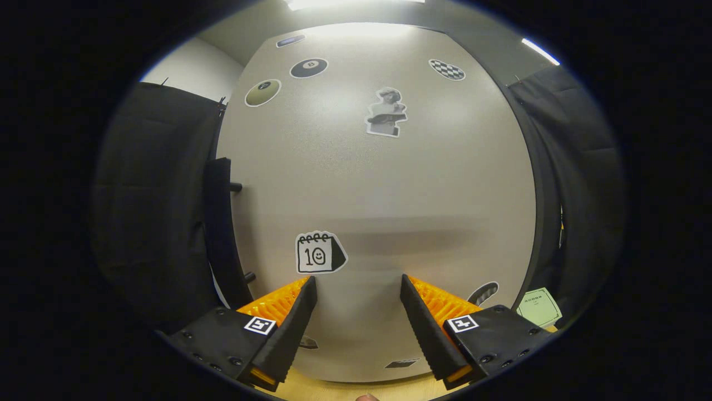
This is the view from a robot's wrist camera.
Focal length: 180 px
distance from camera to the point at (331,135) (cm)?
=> 13.4 centimetres
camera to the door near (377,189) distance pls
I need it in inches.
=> 5.4 inches
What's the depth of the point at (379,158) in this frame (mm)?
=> 136 millimetres
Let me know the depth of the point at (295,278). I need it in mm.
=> 138 millimetres
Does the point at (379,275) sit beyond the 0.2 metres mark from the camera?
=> no
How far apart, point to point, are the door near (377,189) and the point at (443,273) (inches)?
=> 4.3 inches
